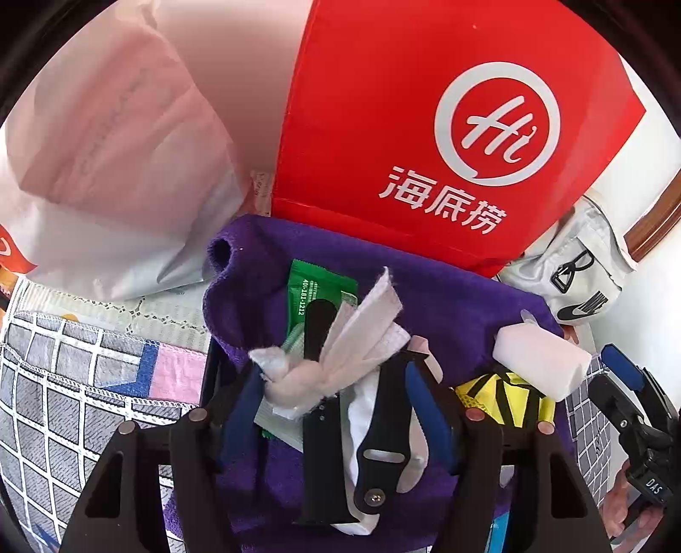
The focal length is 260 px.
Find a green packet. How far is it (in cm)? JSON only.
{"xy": [310, 283], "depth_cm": 18.7}
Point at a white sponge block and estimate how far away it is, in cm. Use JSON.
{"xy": [552, 363], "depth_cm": 13.5}
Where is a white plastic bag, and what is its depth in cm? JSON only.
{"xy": [147, 219], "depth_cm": 9.9}
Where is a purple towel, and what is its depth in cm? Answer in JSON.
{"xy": [457, 308], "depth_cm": 22.4}
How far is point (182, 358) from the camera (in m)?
0.145
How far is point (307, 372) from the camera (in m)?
0.122
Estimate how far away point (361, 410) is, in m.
0.127
